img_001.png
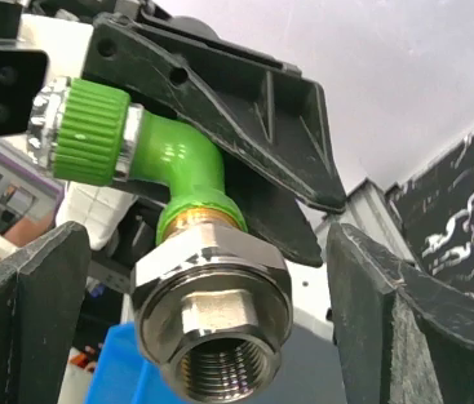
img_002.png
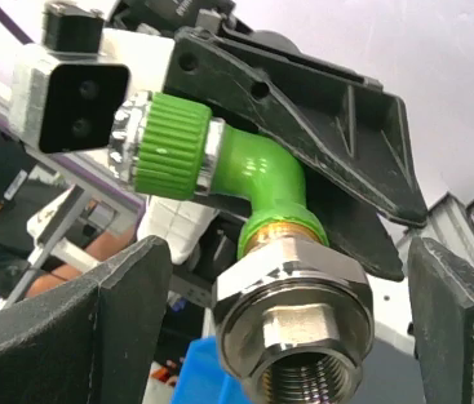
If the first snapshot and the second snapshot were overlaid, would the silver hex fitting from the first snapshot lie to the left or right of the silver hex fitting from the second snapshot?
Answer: left
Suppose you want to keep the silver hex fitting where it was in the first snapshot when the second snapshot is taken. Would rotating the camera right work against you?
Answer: no
